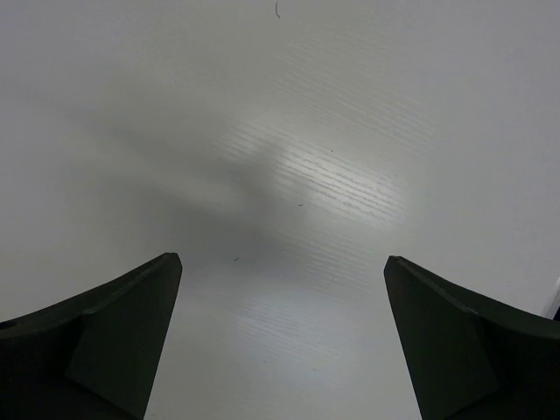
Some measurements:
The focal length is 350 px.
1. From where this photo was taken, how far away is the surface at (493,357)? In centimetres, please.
7.2
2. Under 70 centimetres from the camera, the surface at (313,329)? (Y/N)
Y
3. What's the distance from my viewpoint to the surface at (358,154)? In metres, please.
0.271
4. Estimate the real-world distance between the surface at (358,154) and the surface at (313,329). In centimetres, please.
14.9
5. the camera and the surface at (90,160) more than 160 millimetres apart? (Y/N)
Y
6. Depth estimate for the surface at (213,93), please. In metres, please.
0.256
